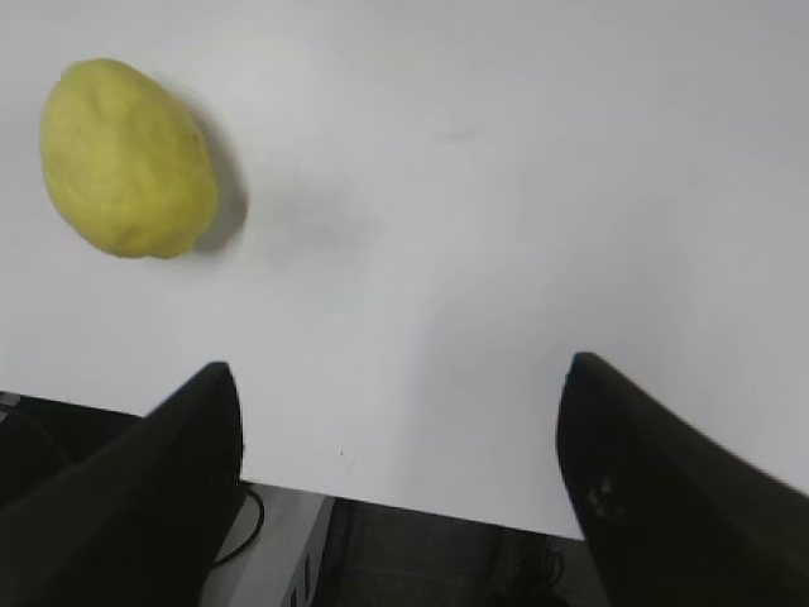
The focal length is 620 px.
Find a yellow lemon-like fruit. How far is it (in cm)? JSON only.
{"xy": [123, 158], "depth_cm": 21.1}
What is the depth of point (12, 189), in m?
0.27
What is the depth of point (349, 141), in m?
0.27
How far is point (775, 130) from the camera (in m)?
0.27
